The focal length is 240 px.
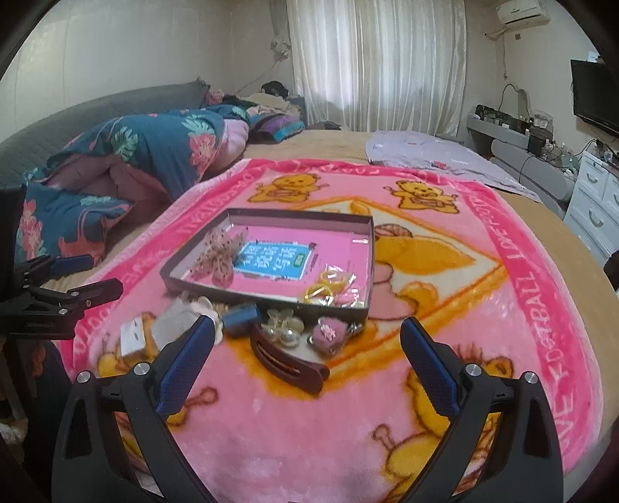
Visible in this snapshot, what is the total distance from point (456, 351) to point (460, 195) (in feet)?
1.754

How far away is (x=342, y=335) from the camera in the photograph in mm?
239

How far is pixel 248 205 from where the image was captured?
0.573 m

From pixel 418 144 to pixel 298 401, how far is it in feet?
4.791

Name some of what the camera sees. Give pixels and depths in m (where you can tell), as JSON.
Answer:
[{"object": "pink pompom clip", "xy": [329, 333], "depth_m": 0.235}, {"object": "dark brown hair clip", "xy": [286, 360], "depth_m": 0.211}, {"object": "pink lace bow", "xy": [219, 254]}, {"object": "blue clip", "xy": [240, 315], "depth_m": 0.258}, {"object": "pink bear blanket", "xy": [503, 310], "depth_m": 0.259}, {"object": "shallow grey box", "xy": [370, 248]}]

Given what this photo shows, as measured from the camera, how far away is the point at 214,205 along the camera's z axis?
0.596 meters

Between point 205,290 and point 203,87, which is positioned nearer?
point 205,290

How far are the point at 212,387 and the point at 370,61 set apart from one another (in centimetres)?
296.3

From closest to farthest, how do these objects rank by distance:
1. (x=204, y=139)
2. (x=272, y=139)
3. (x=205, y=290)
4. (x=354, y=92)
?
(x=205, y=290)
(x=204, y=139)
(x=272, y=139)
(x=354, y=92)

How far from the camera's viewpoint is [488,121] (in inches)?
70.94

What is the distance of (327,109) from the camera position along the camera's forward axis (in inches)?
95.93

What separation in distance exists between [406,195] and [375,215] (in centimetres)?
15.7

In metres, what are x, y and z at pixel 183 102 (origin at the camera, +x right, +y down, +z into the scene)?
(-1.024, -1.253, 1.472)

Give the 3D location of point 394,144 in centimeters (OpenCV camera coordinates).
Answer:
(47.4, -59.2, 112.9)

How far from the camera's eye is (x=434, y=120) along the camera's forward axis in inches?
85.95

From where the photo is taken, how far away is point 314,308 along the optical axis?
0.842 ft

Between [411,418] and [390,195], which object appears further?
[390,195]

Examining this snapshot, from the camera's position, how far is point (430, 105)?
2.089m
